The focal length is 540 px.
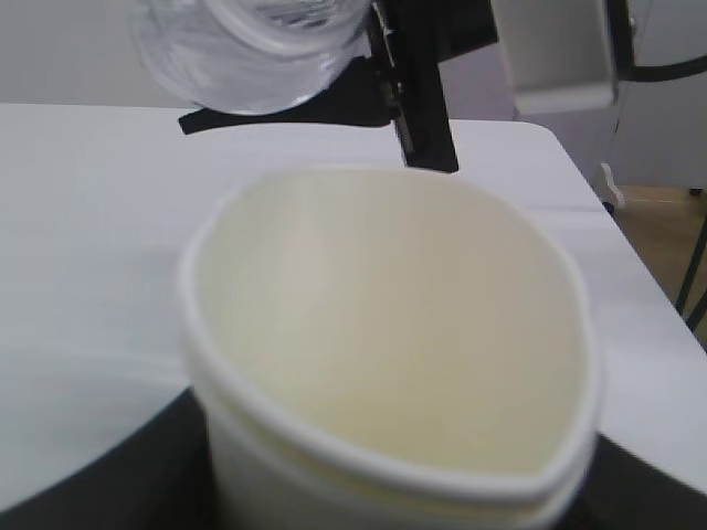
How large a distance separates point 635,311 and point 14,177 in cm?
40.3

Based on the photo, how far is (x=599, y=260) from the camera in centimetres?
30.9

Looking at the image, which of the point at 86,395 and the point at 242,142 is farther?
the point at 242,142

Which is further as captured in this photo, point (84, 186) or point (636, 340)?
point (84, 186)

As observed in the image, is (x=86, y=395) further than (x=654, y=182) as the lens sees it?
No

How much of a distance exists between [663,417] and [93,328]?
0.802 ft

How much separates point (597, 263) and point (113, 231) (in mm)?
281

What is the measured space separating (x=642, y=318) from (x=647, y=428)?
0.073m

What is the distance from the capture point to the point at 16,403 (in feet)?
0.698

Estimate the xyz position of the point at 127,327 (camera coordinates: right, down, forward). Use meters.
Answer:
(-0.104, 0.037, 0.252)

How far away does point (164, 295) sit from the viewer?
0.273m

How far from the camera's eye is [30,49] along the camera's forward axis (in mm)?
536

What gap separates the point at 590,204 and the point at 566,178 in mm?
41

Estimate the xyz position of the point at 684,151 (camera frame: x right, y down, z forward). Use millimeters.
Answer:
(1005, -290, 1667)

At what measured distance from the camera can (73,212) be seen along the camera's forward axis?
345mm

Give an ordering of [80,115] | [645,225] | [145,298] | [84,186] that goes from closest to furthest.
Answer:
[145,298], [84,186], [80,115], [645,225]

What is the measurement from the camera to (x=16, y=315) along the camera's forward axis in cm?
25.8

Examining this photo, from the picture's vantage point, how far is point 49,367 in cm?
23.0

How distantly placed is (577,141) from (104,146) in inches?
59.89

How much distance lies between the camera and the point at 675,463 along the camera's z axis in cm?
19.5

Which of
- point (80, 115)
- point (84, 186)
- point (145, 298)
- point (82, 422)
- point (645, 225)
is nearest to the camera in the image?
point (82, 422)

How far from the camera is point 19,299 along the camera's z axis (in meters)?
0.269

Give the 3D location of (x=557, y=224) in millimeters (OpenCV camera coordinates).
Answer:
(127, -14, 341)
